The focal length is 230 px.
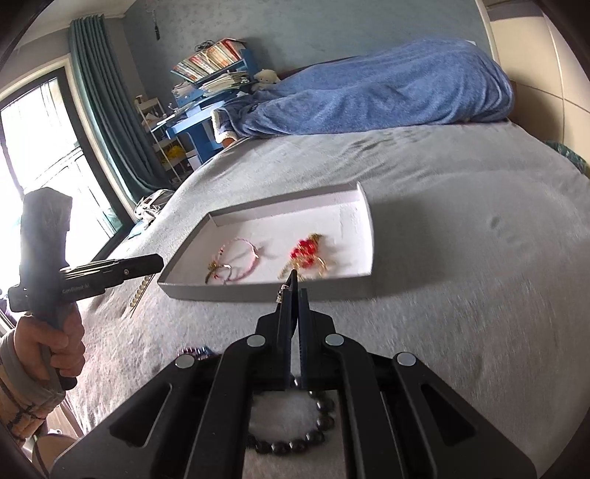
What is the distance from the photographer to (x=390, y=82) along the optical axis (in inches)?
27.58

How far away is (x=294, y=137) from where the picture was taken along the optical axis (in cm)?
87.9

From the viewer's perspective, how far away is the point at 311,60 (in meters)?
1.266

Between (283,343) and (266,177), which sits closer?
(283,343)

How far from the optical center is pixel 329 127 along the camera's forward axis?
836 mm

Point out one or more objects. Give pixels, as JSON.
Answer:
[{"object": "dark beaded bracelet", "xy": [295, 431]}]

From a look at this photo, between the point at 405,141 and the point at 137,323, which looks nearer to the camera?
the point at 137,323

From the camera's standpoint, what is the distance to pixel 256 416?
0.151 m

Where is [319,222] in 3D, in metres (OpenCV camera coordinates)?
(0.042, -0.029, 0.341)

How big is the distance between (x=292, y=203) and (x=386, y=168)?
224mm

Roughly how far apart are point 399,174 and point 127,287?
599 millimetres

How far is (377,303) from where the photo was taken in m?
0.209

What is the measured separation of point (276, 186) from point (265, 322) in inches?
17.86

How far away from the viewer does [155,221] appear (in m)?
0.589

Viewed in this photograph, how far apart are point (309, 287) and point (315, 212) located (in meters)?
0.176

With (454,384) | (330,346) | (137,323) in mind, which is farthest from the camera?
(137,323)

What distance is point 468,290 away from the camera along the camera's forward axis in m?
0.176

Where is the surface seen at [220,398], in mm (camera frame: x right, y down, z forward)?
(-20, 44, 51)
